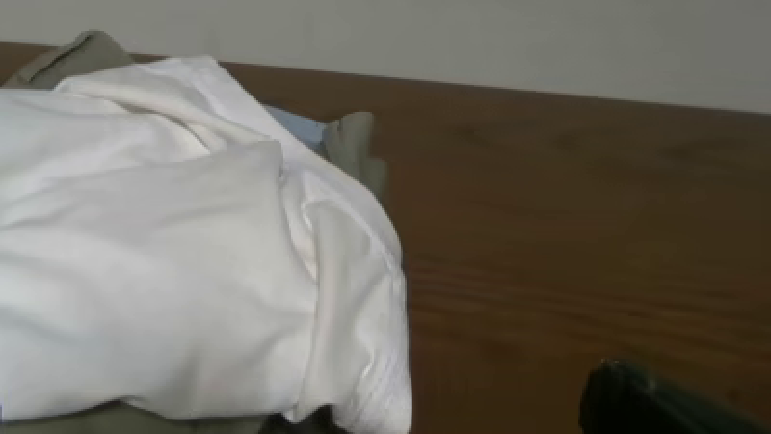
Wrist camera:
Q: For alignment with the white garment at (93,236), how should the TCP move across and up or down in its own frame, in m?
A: Left 0.068 m, then down 0.042 m
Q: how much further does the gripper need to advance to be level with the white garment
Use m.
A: Roughly 0.111 m
